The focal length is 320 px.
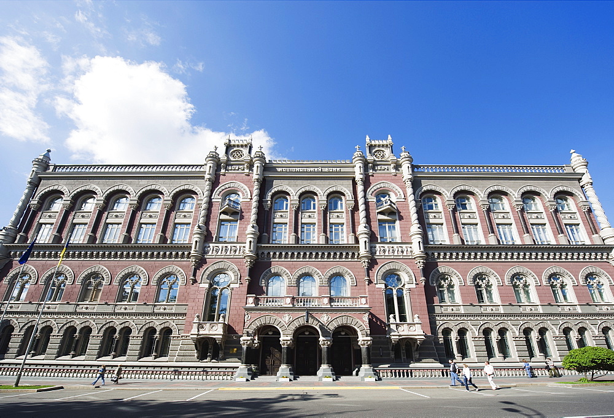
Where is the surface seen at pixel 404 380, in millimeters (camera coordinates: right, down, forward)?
(7102, 12524, 23328)

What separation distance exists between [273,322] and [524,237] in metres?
26.3

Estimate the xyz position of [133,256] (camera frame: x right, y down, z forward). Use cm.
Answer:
(-1697, 465, 3127)

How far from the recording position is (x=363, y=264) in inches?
1176

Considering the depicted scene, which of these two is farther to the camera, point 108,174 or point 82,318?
point 108,174

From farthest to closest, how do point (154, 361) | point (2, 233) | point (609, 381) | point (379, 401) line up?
point (2, 233) → point (154, 361) → point (609, 381) → point (379, 401)

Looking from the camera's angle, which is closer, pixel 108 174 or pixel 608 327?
pixel 608 327

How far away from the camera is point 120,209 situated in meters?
34.8

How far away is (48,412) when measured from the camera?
1166 cm

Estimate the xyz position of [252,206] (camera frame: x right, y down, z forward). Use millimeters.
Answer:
(-5604, -285, 32969)

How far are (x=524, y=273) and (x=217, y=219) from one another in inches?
1202

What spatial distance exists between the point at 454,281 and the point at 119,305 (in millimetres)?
31177

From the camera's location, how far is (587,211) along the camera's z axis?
111 feet

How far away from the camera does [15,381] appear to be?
21.3 m

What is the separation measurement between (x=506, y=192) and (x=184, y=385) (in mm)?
36004

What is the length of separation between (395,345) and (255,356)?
12.0m

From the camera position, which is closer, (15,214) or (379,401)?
(379,401)

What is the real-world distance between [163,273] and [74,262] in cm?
905

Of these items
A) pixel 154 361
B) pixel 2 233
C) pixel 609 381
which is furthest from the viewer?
pixel 2 233

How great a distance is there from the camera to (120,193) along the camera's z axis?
1411 inches

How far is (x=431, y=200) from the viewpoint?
35.3 meters

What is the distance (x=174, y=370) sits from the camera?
24312mm

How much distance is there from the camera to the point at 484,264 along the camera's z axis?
31062 millimetres
